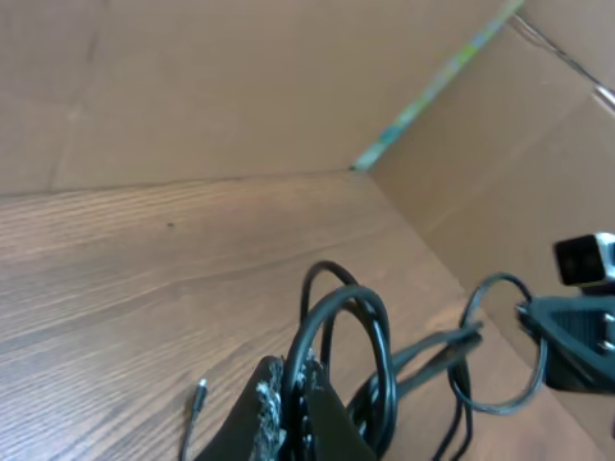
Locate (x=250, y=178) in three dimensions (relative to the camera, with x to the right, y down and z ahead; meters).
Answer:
(-0.101, -0.091, 0.730)

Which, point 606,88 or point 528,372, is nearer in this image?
point 606,88

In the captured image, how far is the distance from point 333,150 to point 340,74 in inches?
8.74

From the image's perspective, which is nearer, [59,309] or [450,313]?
[59,309]

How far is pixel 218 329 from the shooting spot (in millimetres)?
486

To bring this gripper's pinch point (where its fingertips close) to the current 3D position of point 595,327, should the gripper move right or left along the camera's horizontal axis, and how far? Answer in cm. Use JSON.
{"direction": "right", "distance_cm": 21.9}

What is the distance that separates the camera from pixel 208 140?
577mm

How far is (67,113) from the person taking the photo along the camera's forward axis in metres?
0.406

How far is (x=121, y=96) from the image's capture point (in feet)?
1.415

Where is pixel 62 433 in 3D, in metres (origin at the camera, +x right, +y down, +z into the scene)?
(-0.200, 0.166, 0.330)

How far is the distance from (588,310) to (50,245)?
19.53 inches

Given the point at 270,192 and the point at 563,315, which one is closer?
the point at 563,315

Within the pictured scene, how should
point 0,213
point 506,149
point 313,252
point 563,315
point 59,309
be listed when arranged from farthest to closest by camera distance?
point 506,149 > point 313,252 > point 0,213 > point 59,309 > point 563,315

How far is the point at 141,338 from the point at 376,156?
2.472 feet

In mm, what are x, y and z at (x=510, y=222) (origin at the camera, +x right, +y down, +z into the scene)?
(420, -17, 871)

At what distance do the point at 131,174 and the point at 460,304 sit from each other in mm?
696

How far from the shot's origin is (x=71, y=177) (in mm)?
473

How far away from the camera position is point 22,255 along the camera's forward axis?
0.404m

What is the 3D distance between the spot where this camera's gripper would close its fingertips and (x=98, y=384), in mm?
348

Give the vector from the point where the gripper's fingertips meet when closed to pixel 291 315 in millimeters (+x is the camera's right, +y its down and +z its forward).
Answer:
(-19, 83, 477)

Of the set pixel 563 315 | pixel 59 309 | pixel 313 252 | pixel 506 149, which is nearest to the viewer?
pixel 563 315

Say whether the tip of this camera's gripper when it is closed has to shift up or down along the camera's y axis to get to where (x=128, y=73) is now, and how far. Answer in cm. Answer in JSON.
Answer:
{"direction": "up", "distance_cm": 19.3}

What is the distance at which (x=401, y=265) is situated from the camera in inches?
33.38

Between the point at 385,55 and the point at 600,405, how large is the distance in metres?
0.789

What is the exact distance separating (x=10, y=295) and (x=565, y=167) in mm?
895

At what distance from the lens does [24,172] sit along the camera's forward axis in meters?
0.429

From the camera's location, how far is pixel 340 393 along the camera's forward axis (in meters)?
0.532
